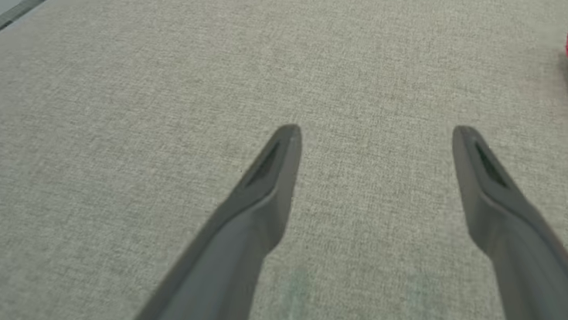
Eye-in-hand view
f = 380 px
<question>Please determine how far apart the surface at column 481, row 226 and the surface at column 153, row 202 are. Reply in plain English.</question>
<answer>The surface at column 153, row 202 lies at a distance from the surface at column 481, row 226 of about 13.6 cm.</answer>
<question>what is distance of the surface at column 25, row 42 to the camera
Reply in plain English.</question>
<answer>From the look of it, the surface at column 25, row 42 is 26.2 cm from the camera.</answer>
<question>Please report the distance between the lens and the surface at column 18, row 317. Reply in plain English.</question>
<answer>The distance from the camera to the surface at column 18, row 317 is 15.5 cm.</answer>
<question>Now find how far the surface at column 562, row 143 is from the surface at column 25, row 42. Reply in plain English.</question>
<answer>A string stretched from the surface at column 25, row 42 to the surface at column 562, row 143 would measure 32.4 cm.</answer>
